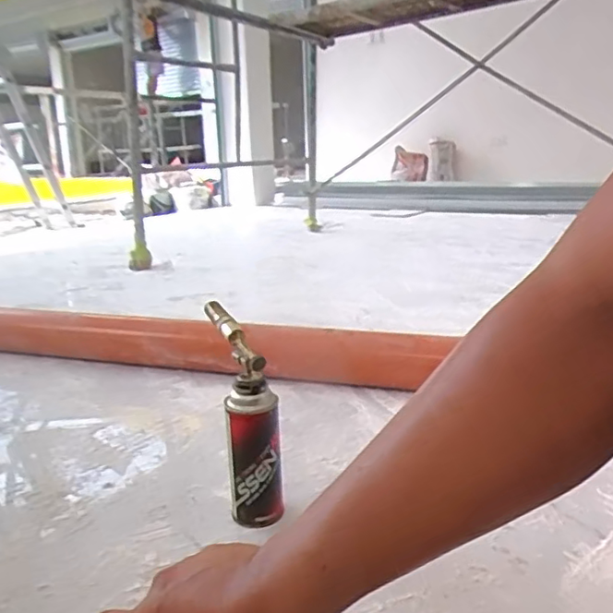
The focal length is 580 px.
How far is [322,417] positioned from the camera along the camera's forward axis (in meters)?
1.017

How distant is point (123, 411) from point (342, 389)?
42.1cm

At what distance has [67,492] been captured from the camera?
833 millimetres

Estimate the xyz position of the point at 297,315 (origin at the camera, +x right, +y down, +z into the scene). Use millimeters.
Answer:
(-26, 26, 1701)

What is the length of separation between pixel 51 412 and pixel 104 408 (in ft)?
0.341

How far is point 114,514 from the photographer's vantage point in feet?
2.535

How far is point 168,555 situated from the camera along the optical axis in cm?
68.7

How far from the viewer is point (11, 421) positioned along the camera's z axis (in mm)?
1087

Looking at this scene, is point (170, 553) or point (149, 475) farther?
point (149, 475)

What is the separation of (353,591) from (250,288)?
169.2 cm

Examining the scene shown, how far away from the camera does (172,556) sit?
0.686 meters

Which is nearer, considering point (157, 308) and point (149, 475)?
point (149, 475)

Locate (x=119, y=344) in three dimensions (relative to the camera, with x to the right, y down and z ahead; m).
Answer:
(-0.429, 0.088, 1.326)

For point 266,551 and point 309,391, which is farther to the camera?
point 309,391

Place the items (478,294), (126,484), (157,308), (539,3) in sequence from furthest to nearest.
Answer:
1. (539,3)
2. (157,308)
3. (478,294)
4. (126,484)

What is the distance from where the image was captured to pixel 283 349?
45.36 inches

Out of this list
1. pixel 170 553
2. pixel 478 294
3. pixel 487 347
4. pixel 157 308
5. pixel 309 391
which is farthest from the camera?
pixel 157 308

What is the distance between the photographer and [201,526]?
0.735m

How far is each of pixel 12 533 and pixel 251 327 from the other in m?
0.576

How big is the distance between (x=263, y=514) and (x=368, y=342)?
0.452 metres

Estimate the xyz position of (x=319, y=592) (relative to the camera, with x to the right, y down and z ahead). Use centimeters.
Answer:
(0.7, 15.7, 31.7)

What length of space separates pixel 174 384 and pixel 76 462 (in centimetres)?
31.5

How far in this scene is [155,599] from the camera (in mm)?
360
